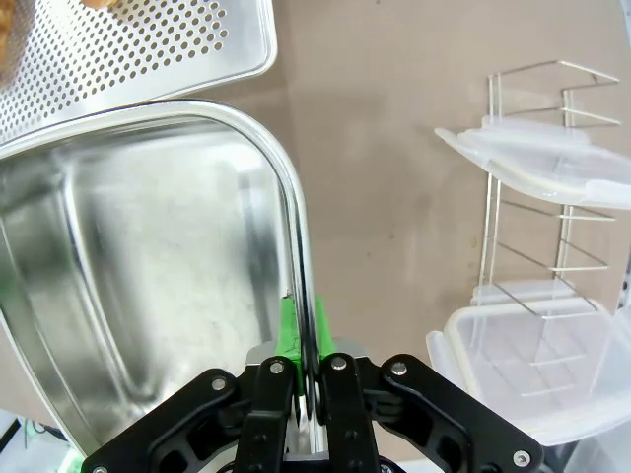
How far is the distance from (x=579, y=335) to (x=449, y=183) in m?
0.244

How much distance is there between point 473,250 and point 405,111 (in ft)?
0.460

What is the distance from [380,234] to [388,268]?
3.3 centimetres

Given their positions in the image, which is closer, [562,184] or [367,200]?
[562,184]

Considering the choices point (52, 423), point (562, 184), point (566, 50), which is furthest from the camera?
point (52, 423)

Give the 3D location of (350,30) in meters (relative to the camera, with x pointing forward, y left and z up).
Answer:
(0.276, -0.027, 0.187)

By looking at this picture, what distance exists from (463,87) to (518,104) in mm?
58

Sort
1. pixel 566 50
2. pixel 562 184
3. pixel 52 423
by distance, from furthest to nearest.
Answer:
pixel 52 423 > pixel 566 50 > pixel 562 184

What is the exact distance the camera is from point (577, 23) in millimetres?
259

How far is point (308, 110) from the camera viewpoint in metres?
0.292

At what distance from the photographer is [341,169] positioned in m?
0.301

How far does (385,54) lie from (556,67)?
0.181 metres

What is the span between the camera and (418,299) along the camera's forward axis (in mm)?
321

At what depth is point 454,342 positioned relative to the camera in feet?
1.075

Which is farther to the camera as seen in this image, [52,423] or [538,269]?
[52,423]

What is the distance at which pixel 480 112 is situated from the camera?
0.939 ft

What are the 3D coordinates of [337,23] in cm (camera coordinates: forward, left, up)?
(27.5, -1.6, 19.4)

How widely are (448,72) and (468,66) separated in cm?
2.3

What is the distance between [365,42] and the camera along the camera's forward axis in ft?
0.912

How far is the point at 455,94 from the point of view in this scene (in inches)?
11.18

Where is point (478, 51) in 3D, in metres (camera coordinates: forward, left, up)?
(0.275, -0.147, 0.176)

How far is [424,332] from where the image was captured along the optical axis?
1.075 feet

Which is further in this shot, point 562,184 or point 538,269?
point 538,269
